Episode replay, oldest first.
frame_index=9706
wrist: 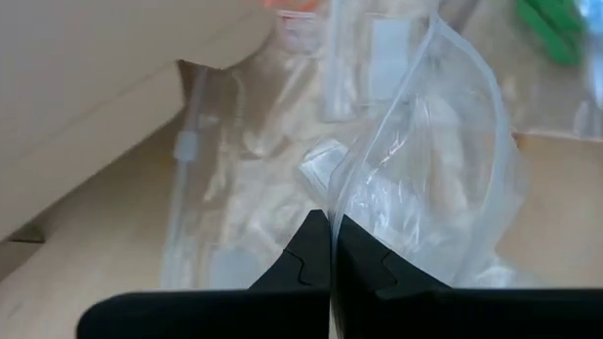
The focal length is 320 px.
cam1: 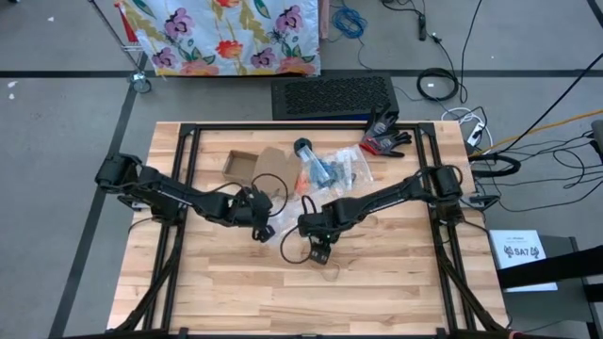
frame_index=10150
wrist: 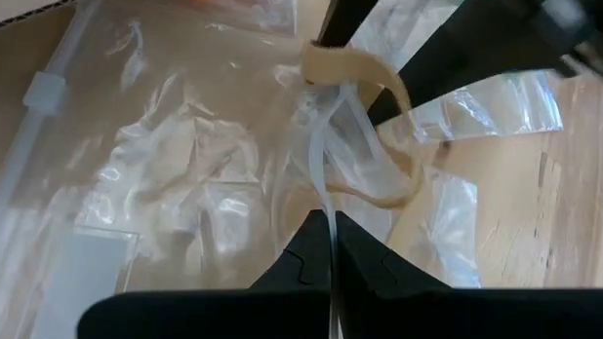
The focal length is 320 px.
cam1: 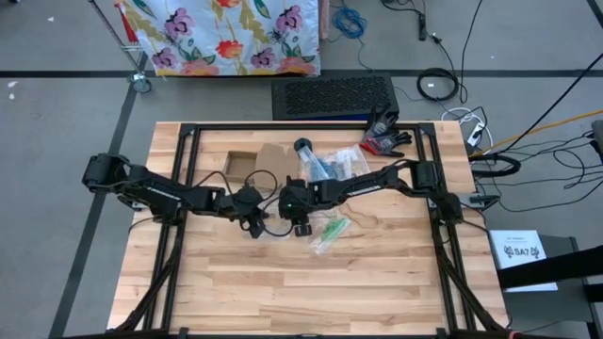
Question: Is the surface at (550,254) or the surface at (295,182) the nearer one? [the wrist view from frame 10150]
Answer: The surface at (295,182).

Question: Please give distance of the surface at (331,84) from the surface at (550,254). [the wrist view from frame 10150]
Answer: Straight line: 0.165 metres.

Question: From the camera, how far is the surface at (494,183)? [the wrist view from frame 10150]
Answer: The surface at (494,183) sits about 0.189 metres away.

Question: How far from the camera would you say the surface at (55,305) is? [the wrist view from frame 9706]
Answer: Maybe 0.146 metres.

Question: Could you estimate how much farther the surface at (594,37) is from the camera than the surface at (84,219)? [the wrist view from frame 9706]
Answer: Around 0.025 metres, I think.

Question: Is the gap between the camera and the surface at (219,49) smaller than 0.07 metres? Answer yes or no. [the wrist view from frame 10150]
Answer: no

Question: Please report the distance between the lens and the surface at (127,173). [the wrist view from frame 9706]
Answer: Looks like 0.164 metres.

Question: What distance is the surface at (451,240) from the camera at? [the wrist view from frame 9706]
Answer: 0.153 metres.

